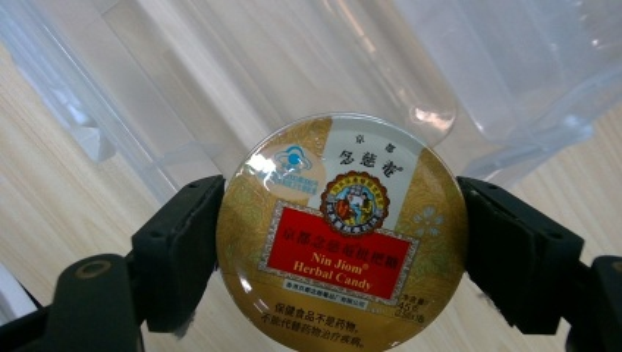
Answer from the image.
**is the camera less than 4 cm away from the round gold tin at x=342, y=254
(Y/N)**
N

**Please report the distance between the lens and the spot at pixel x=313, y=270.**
8.4 cm

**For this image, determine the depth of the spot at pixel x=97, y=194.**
22.7 cm

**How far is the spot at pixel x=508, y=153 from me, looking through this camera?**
24.8 cm

